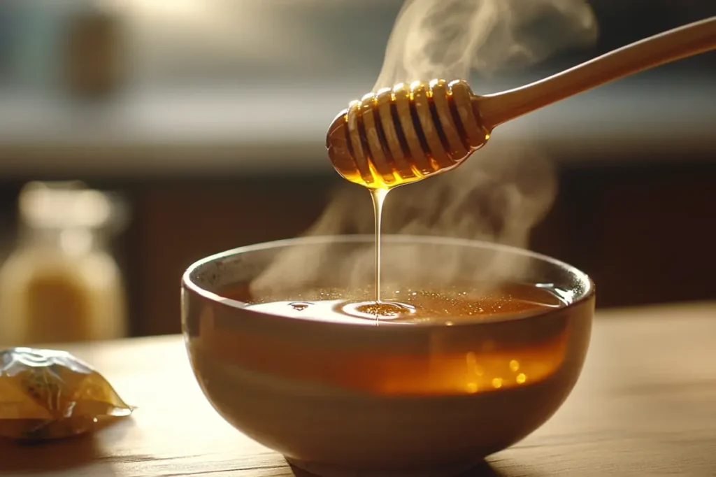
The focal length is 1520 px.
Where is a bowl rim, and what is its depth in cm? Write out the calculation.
Location: (396, 236)
Edge pixels: (184, 271), (591, 279)
Size in the image = √((591 - 184)² + (279 - 271)²) = 407 px
Real size ≈ 12.0 cm
Depth = focal length × real size / size in the image = 1520 × 12.0 / 407 = 44.8 cm
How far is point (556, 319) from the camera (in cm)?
39.2
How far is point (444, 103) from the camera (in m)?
0.414
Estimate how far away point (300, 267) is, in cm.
46.0
